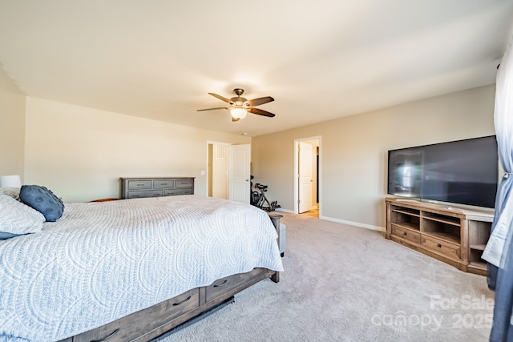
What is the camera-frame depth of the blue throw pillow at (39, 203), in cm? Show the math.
Opposite edges: (22, 185), (61, 217)
Real span across the line of sight ≈ 35.9 cm
Span in the image = √((61 − 22)² + (217 − 185)²) = 50 px
Focal length ≈ 200 px
Depth = focal length × real span ÷ span in the image = 200 × 35.9 ÷ 50 = 143.6 cm
